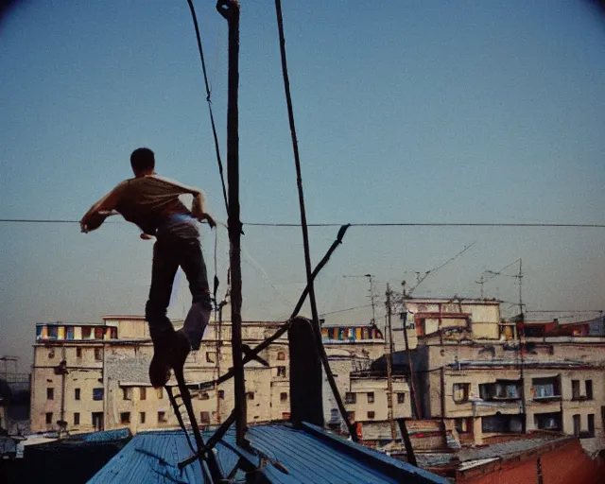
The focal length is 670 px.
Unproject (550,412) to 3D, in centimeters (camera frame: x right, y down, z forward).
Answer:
(914, 629, 2467)

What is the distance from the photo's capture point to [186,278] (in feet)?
15.3

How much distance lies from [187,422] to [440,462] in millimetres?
6325

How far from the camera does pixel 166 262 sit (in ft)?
15.2

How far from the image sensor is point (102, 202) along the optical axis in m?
4.83

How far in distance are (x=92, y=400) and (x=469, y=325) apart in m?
15.9

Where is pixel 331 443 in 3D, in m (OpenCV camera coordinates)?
(0.22, 1.52, 5.04)

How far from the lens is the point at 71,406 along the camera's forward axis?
16141 mm

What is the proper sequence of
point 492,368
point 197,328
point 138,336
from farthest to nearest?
point 492,368, point 138,336, point 197,328

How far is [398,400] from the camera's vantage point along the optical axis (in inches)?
1005

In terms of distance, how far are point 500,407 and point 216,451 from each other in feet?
72.9

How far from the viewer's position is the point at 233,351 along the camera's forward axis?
3.80m

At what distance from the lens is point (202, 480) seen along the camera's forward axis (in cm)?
410

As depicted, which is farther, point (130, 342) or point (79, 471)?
point (130, 342)

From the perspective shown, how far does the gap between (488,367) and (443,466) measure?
10.6 m

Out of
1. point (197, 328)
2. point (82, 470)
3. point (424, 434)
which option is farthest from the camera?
point (424, 434)

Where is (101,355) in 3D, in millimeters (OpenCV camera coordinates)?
(-4643, 2633, 15477)

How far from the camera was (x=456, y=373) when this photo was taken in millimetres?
24812

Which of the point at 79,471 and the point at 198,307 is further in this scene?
the point at 79,471

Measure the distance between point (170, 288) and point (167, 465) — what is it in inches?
49.7

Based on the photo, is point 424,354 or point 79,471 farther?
point 424,354

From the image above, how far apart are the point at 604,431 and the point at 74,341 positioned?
53.3ft

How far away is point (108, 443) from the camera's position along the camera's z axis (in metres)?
8.16
